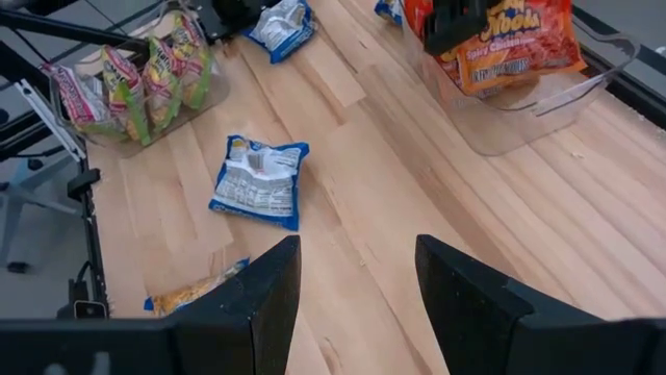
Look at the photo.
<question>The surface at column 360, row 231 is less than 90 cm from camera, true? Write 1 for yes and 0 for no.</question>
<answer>1</answer>
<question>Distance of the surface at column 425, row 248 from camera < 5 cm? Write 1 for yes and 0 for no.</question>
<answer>0</answer>
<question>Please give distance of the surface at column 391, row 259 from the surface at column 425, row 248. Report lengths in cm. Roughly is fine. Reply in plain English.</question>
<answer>Around 32 cm.</answer>
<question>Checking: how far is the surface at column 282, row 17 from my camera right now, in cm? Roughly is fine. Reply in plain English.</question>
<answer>60 cm, roughly.</answer>
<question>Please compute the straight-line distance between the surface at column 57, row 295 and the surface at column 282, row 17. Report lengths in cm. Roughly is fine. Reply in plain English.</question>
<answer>Around 164 cm, point to point.</answer>
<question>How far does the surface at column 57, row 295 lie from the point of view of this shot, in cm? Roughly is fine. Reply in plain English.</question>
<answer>Roughly 149 cm.</answer>
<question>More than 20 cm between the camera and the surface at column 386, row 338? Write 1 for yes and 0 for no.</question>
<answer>1</answer>
